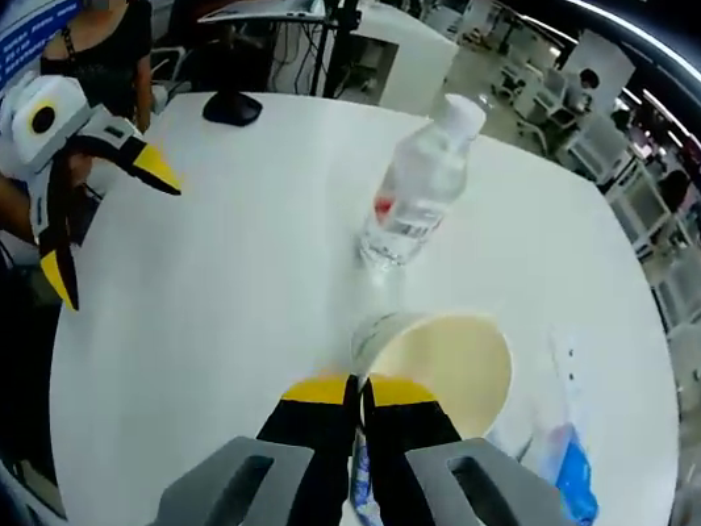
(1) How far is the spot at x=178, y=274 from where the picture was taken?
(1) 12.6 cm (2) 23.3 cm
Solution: (2) 23.3 cm
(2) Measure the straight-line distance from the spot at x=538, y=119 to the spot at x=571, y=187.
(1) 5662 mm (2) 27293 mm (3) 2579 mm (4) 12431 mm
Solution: (3) 2579 mm
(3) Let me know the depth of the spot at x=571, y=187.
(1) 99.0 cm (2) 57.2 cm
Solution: (2) 57.2 cm
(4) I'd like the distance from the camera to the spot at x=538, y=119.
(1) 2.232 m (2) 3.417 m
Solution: (1) 2.232 m
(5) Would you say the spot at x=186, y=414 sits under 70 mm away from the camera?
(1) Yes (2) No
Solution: (2) No
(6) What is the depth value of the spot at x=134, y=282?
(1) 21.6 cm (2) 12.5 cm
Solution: (1) 21.6 cm
